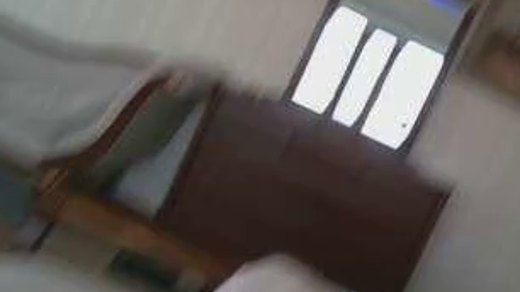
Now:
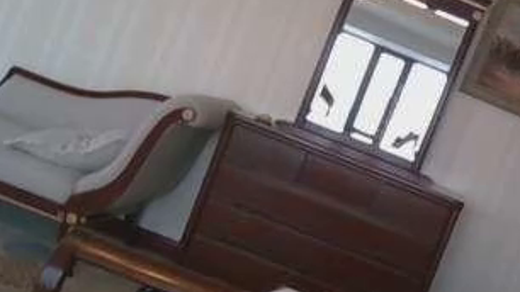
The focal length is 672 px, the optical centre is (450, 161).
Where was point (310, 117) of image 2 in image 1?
[297, 95]
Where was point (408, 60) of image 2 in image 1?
[401, 38]
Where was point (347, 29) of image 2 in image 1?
[343, 4]
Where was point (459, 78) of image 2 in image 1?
[454, 63]
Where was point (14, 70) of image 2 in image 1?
out of view
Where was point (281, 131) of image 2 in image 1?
[267, 107]
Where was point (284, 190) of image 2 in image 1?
[270, 165]
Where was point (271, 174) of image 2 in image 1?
[257, 147]
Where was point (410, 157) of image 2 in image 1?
[398, 140]
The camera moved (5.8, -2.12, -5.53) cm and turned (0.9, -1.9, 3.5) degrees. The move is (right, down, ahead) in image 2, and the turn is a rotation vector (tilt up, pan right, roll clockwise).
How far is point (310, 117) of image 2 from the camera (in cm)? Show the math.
Match in image 1: (297, 95)
Lens distortion: small
Corrected for the turn = (297, 95) rotated by (-0.9, 1.9, -3.5) degrees = (317, 115)
Shift in x = 317 - 310 = 7 px, too small to triangulate
Depth ~ 352.3 cm
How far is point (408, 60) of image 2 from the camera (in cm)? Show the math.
Match in image 1: (401, 38)
Lens distortion: small
Corrected for the turn = (401, 38) rotated by (-0.9, 1.9, -3.5) degrees = (416, 52)
Shift in x = 416 - 408 = 8 px, too small to triangulate
Depth ~ 354.8 cm
